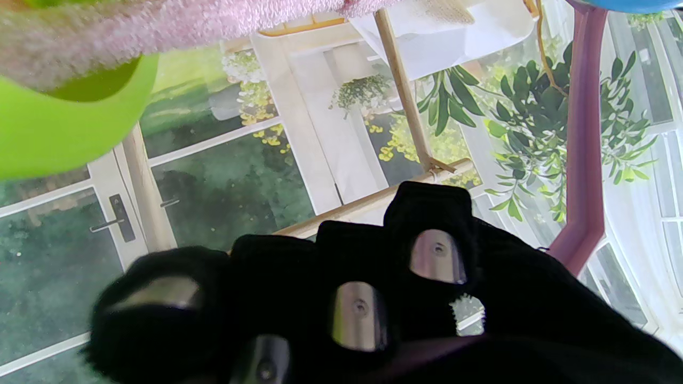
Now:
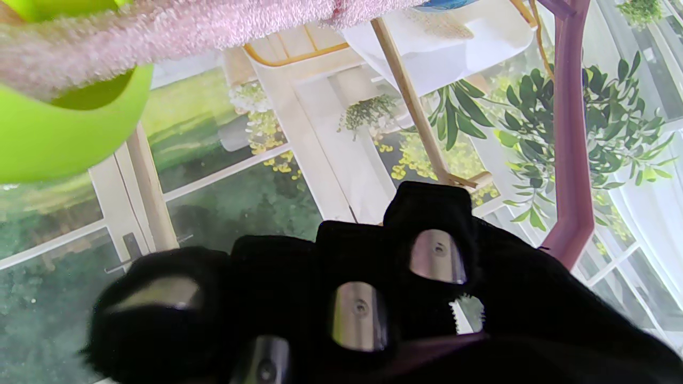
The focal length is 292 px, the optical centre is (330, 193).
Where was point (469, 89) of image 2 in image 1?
[464, 76]
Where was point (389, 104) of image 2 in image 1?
[383, 85]
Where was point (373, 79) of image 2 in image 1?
[369, 58]
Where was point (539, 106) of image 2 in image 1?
[531, 99]
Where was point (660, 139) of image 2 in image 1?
[643, 141]
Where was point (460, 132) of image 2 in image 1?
[450, 119]
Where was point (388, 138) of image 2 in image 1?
[379, 119]
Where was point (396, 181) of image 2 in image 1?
[383, 163]
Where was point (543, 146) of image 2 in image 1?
[530, 139]
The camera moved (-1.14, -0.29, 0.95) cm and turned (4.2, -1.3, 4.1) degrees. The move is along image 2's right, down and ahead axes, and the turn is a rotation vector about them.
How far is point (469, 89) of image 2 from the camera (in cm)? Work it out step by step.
Match in image 1: (464, 76)
Lens distortion: small
Corrected for the turn = (464, 76) rotated by (-4.2, 1.3, -4.1) degrees = (460, 90)
Parallax in x = 460 - 469 = -9 px, too small to triangulate
Depth by eye ≈ 54.1 cm
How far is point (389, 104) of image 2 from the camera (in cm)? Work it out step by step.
Match in image 1: (383, 85)
Lens distortion: small
Corrected for the turn = (383, 85) rotated by (-4.2, 1.3, -4.1) degrees = (382, 105)
Parallax in x = 382 - 389 = -7 px, too small to triangulate
Depth by eye ≈ 50.3 cm
